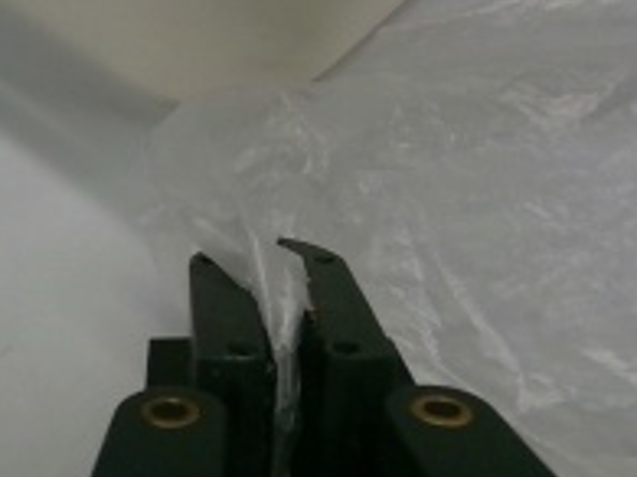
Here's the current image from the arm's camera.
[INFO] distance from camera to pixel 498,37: 7.8 in.
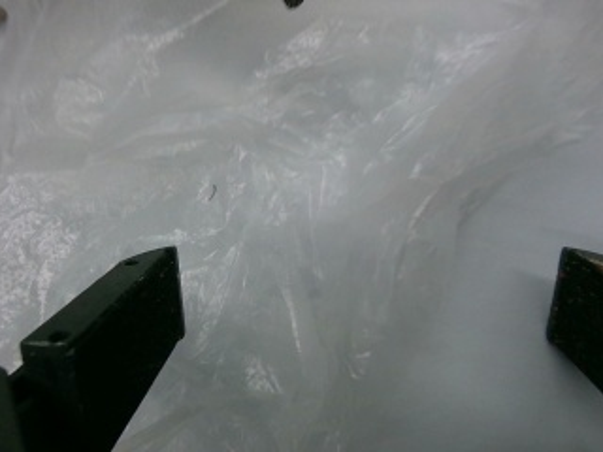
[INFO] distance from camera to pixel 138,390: 3.3 in.
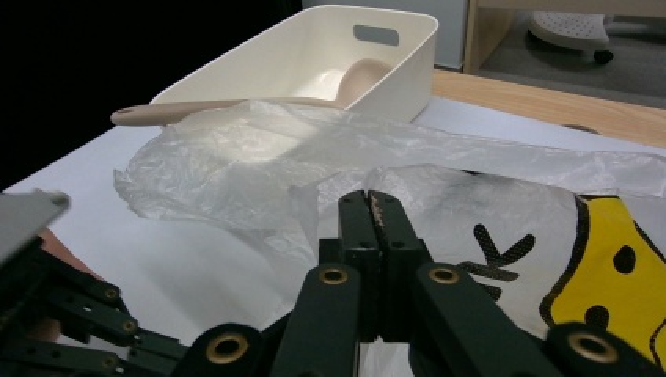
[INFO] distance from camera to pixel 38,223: 5.8 in.
